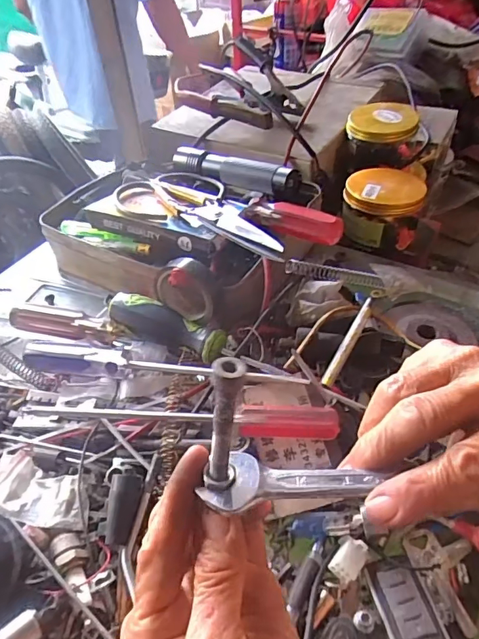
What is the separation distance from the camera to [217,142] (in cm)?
57.0

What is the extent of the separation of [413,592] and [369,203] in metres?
0.351

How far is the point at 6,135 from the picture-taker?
199.8 cm

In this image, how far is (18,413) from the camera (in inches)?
14.30

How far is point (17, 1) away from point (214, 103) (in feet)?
4.977

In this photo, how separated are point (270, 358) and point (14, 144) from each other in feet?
6.758

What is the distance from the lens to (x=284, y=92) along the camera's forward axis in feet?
1.953

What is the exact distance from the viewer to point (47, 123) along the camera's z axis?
7.013ft

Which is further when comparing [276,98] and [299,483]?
[276,98]

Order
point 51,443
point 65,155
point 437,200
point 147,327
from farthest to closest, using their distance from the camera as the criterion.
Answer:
point 65,155 → point 437,200 → point 147,327 → point 51,443

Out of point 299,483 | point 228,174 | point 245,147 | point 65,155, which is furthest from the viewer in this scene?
point 65,155

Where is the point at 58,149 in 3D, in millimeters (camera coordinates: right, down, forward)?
(-843, -794, 2152)

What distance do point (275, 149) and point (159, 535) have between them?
472 mm

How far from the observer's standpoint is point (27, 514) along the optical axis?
0.292 m

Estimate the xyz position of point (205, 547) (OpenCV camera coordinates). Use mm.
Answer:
(-15, 96, 194)

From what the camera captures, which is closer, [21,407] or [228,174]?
[21,407]

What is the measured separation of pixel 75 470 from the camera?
32.1 cm

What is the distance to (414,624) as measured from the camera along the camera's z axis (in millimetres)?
253

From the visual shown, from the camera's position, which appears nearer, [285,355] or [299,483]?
[299,483]

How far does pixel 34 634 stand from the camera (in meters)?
0.250

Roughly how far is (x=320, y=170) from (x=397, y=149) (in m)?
0.115

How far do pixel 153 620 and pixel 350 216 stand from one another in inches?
17.14

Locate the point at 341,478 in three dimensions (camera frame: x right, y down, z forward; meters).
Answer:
(0.044, 0.069, 0.201)
